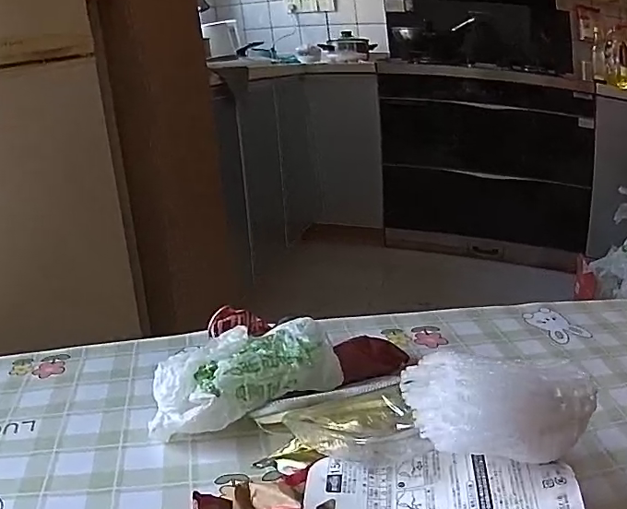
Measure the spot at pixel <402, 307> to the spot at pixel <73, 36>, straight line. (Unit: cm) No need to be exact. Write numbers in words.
One hundred thirty-five centimetres.
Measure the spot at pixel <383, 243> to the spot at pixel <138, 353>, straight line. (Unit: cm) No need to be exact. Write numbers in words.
One hundred ninety-two centimetres.
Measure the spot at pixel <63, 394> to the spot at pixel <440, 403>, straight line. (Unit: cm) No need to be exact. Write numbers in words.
Forty-five centimetres.
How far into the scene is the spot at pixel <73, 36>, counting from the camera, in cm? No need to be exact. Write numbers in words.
Eighty-nine centimetres.
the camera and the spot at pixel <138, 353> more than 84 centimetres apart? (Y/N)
N.
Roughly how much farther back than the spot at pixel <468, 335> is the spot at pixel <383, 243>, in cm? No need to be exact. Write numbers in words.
One hundred eighty centimetres.
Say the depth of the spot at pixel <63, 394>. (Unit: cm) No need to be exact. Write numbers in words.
Fifty-six centimetres.
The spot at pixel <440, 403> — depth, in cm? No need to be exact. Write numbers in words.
Twenty-eight centimetres.
